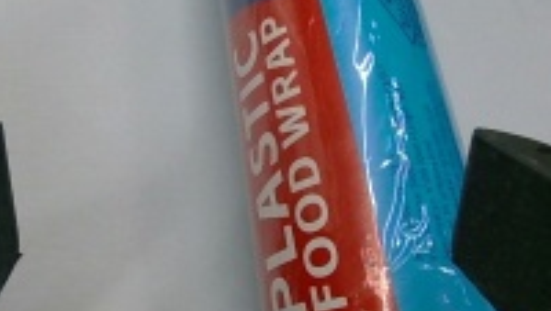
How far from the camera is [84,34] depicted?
0.689 ft

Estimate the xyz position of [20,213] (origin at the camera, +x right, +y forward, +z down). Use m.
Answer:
(-0.081, 0.180, 0.018)

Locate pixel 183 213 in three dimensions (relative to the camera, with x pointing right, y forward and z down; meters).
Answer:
(-0.030, 0.191, 0.019)

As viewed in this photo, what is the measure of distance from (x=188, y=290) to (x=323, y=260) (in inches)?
2.30

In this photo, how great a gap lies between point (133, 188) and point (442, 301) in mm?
102

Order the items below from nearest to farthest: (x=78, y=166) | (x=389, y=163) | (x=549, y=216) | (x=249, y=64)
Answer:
(x=549, y=216) < (x=389, y=163) < (x=249, y=64) < (x=78, y=166)

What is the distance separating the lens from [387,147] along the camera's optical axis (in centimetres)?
14.7

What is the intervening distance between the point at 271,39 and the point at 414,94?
4.0 centimetres

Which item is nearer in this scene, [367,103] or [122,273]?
[367,103]

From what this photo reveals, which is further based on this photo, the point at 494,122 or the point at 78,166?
the point at 494,122

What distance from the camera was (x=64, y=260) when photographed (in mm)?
177

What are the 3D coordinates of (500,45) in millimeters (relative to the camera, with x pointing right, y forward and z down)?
(84, 241, -42)

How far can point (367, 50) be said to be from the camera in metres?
0.158

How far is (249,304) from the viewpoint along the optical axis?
0.183 metres

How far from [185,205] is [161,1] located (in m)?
0.080

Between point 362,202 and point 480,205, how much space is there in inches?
1.57

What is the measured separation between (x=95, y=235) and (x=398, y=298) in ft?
0.317

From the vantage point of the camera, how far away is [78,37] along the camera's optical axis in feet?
0.687

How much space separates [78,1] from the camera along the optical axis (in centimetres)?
21.6

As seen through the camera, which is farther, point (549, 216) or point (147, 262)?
point (147, 262)

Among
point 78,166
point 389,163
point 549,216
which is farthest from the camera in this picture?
point 78,166

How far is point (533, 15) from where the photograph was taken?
9.88 inches

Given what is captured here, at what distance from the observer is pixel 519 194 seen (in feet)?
0.313
